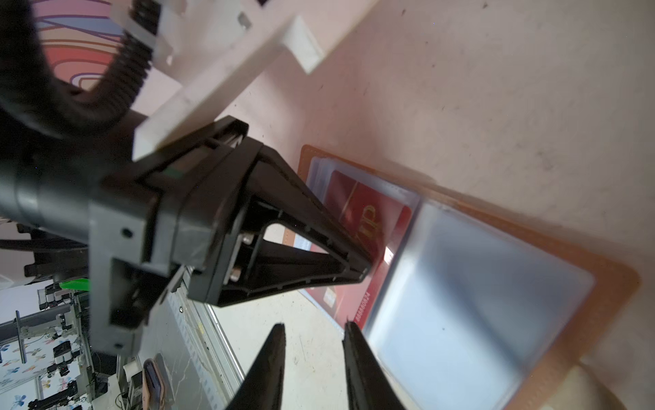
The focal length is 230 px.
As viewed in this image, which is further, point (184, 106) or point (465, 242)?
point (465, 242)

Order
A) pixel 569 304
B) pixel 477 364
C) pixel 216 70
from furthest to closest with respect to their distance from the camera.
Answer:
1. pixel 477 364
2. pixel 569 304
3. pixel 216 70

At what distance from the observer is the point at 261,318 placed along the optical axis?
233 millimetres

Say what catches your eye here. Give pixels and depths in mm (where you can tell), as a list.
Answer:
- open card holder (618, 284)
- red credit card (368, 216): 139 mm

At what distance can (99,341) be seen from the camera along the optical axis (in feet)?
0.241

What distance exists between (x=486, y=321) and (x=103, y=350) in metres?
0.153

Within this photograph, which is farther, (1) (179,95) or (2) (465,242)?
(2) (465,242)

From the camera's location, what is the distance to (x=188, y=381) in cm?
38.9

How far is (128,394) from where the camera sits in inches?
25.85

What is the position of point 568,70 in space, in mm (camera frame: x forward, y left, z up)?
(81, -90, 44)

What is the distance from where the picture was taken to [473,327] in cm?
11.0

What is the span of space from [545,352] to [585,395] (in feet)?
0.053

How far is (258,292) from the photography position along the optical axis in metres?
0.118

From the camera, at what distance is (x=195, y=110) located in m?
0.073

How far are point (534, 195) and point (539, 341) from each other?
0.057m

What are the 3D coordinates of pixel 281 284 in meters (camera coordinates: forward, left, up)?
(0.119, 0.017, -0.039)

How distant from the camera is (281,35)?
71mm
